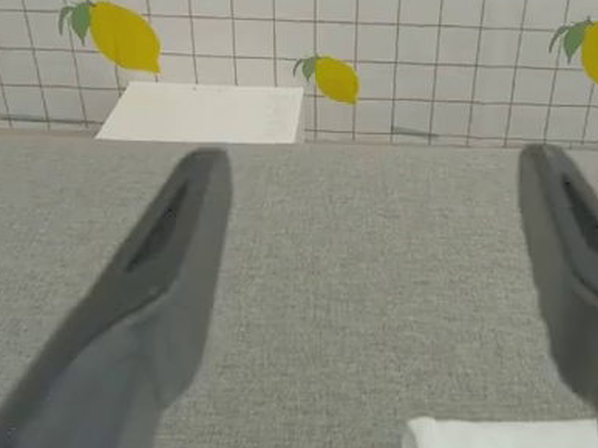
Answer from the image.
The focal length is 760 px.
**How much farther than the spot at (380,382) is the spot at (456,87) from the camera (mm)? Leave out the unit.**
649

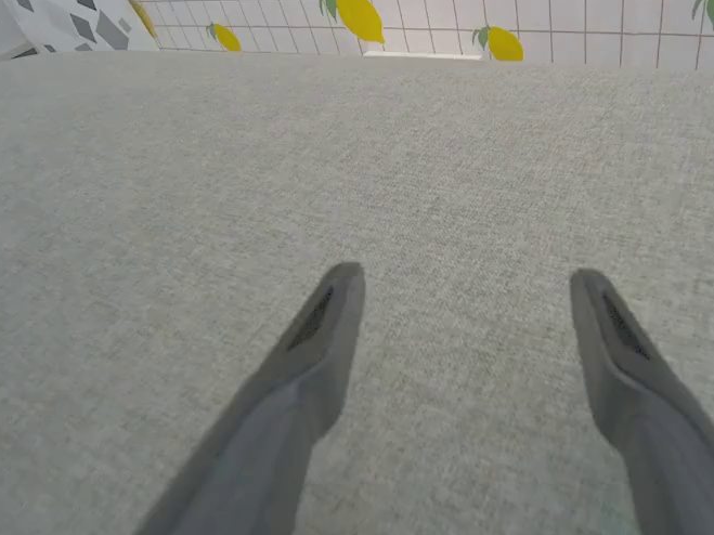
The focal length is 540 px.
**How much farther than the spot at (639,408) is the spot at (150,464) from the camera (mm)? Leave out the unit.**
52

